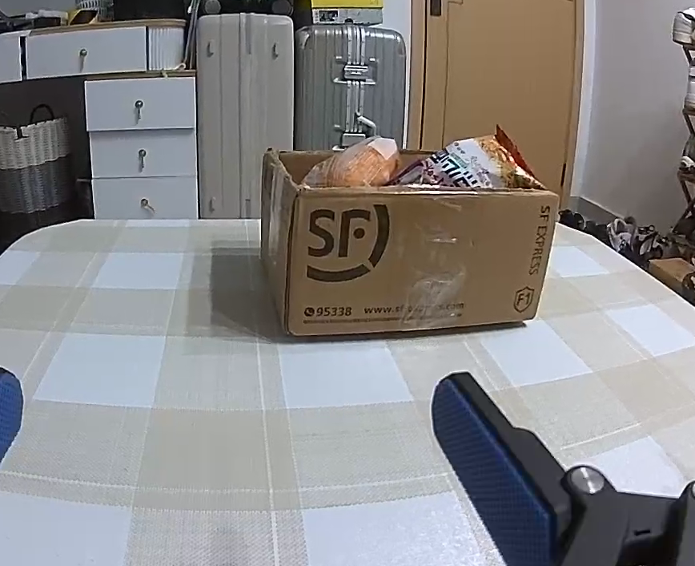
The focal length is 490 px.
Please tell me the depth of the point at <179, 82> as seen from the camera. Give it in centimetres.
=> 135.3
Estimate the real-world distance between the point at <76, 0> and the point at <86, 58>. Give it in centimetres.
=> 54.6
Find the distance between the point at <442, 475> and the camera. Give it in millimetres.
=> 222
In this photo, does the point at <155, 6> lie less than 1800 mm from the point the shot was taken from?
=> yes
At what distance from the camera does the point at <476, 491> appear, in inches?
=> 3.8
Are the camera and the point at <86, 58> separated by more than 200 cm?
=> no
